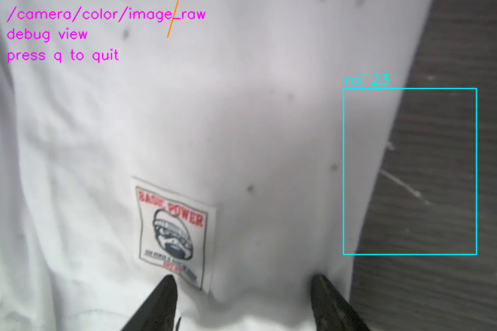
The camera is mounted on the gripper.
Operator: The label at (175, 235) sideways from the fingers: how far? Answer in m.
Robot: Probably 0.028 m left.
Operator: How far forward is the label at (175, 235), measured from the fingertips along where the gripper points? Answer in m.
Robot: That'd be 0.008 m.
